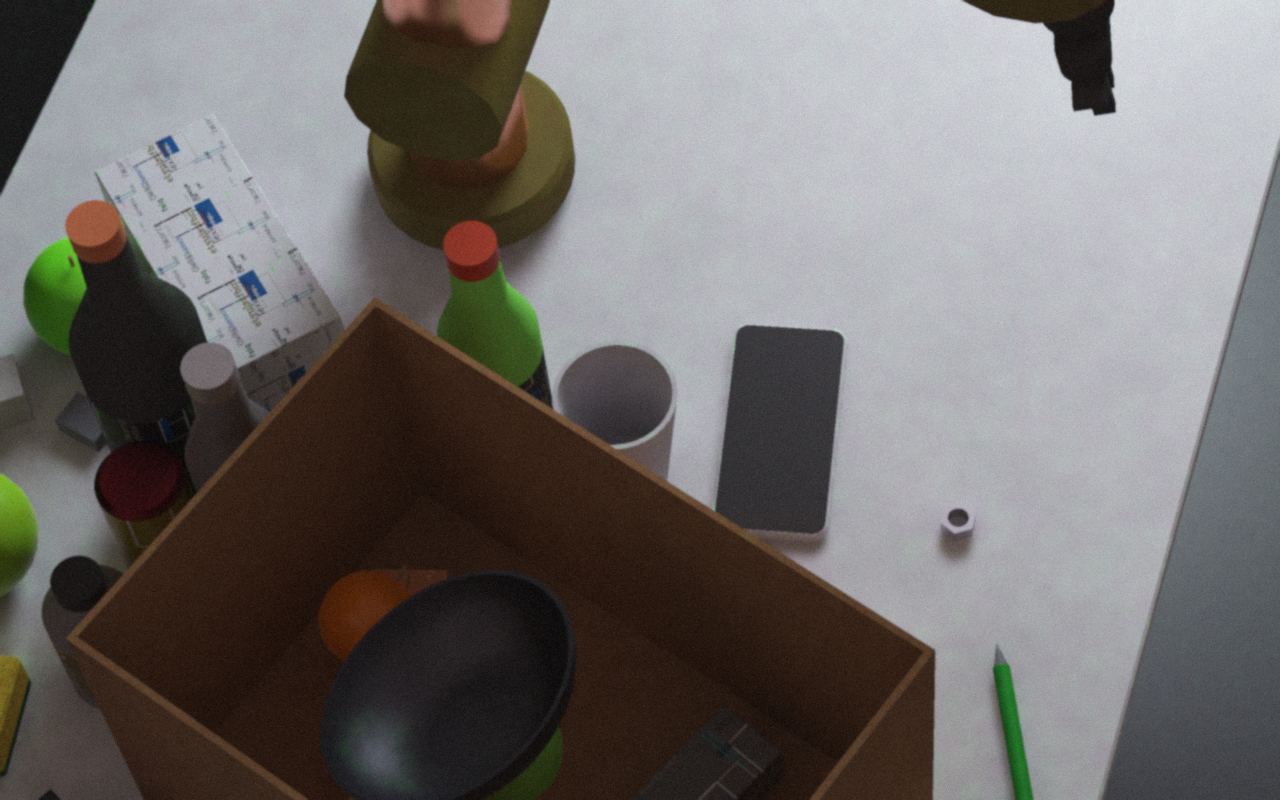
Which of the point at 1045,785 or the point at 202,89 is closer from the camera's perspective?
the point at 1045,785

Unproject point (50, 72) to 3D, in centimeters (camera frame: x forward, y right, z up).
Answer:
(252.7, -44.1, 24.5)

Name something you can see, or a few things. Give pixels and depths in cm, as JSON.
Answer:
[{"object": "box", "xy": [224, 254], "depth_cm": 210.0}, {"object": "nut", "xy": [961, 512], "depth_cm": 203.9}]

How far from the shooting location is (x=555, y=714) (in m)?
1.753

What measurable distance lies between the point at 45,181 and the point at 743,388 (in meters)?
0.490

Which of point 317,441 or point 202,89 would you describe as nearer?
point 317,441

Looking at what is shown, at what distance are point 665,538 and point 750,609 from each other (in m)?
0.061

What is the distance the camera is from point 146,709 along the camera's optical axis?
1.799 m

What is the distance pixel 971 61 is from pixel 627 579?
0.470 m

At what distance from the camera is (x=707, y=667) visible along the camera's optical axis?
6.511 feet

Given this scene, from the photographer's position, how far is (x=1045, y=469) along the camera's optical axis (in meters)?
2.056

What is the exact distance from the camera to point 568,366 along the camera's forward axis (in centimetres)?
200.7

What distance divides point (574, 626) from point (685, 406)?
16.6 centimetres

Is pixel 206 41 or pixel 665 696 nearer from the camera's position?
pixel 665 696

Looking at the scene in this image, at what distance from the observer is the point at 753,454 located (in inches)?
81.34

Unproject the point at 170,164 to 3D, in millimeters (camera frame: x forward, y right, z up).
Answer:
(2138, -297, 149)

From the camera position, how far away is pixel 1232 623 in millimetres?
2735

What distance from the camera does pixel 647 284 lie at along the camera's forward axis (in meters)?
2.143
